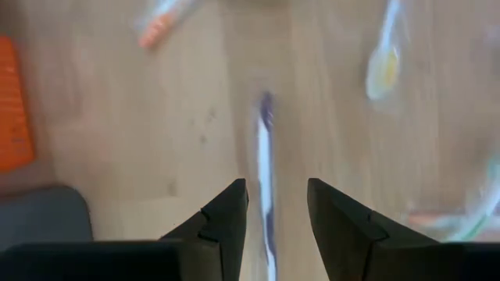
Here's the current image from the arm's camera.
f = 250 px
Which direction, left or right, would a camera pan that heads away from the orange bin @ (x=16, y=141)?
right
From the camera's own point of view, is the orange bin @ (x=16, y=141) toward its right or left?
left
